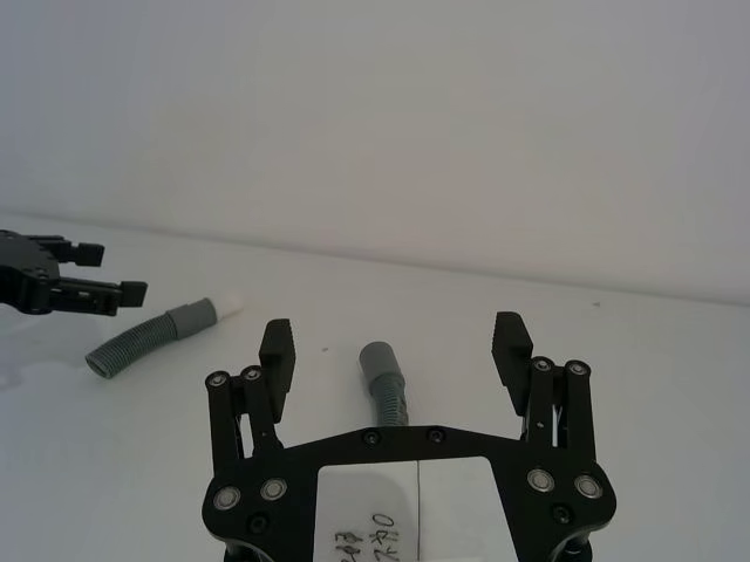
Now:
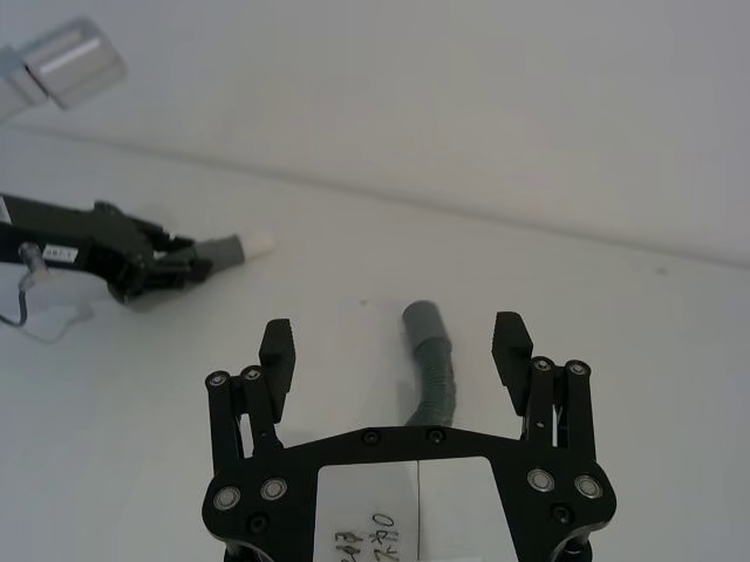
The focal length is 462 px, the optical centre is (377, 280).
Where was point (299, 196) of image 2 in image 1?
[265, 256]
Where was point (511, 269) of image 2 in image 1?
[463, 312]
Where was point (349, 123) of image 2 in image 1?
[307, 189]
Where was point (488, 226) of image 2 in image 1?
[441, 274]
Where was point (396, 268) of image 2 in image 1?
[356, 318]
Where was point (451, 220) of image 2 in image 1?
[407, 271]
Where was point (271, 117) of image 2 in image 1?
[235, 187]
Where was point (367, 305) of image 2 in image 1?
[329, 353]
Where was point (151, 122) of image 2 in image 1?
[124, 196]
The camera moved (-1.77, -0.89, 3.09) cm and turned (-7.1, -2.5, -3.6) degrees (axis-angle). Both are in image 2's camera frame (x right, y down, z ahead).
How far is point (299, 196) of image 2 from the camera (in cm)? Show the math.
Same point in image 1: (265, 256)
Lens distortion: small
With the camera's turn undone = (265, 256) rotated by (7.1, 2.5, 3.6) degrees = (288, 192)
Disparity in x = 288 − 299 = -11 px
Pixels from centre = 288 − 377 = -89 px
Depth = (focal length × move right − pixels from centre × move ahead) ÷ disparity = (462 × (-1.77) − (-89) × 3.09) ÷ (-11) = (-817.74 − (-275.01)) ÷ (-11) = -542.73 ÷ (-11) = 49.3 cm
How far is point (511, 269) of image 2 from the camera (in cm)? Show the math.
Same point in image 1: (463, 312)
Lens distortion: small
With the camera's turn undone = (463, 312) rotated by (7.1, 2.5, 3.6) degrees = (483, 261)
Disparity in x = 483 − 511 = -28 px
Pixels from centre = 483 − 377 = 106 px
Depth = (focal length × move right − pixels from centre × move ahead) ÷ disparity = (462 × (-1.77) − 106 × 3.09) ÷ (-28) = (-817.74 − 327.54) ÷ (-28) = -1145.28 ÷ (-28) = 40.9 cm
